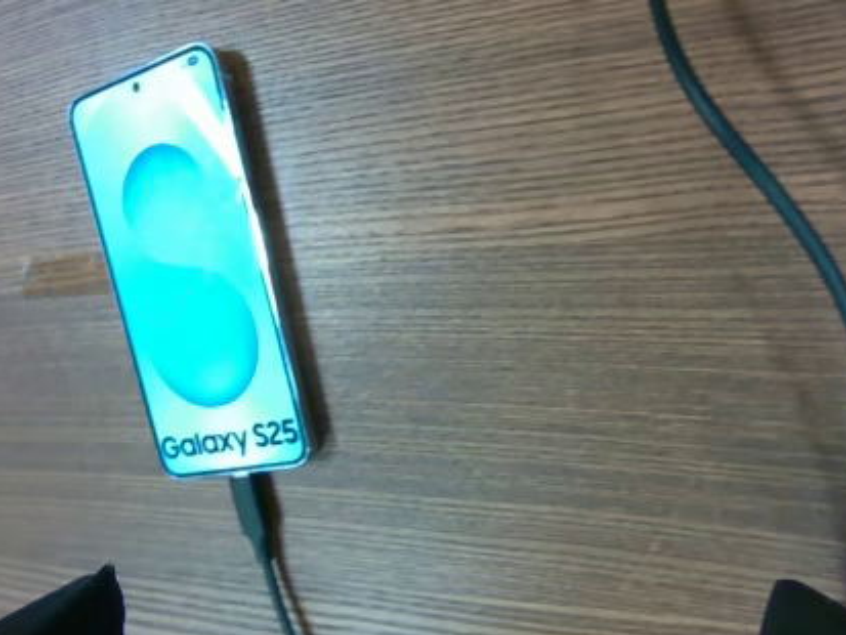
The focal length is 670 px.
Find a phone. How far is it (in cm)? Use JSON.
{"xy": [154, 123], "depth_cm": 22.9}
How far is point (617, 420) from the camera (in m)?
0.20
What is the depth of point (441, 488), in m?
0.23
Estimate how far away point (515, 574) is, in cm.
22.3
